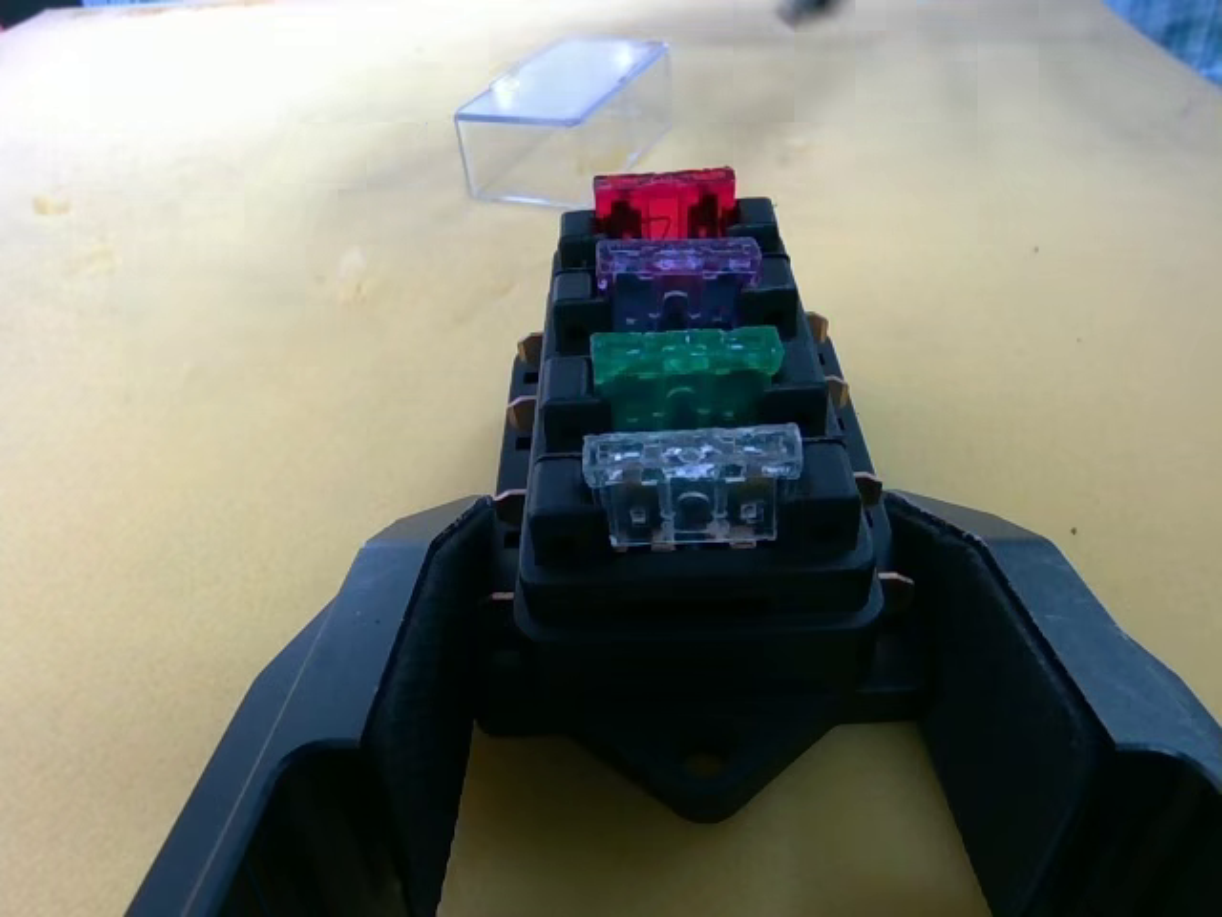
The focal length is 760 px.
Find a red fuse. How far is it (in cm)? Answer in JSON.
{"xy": [655, 205], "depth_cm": 11.9}
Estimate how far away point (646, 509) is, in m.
0.07
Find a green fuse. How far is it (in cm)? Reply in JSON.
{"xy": [663, 381], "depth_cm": 8.6}
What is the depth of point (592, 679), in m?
0.08
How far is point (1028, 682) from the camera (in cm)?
6.3
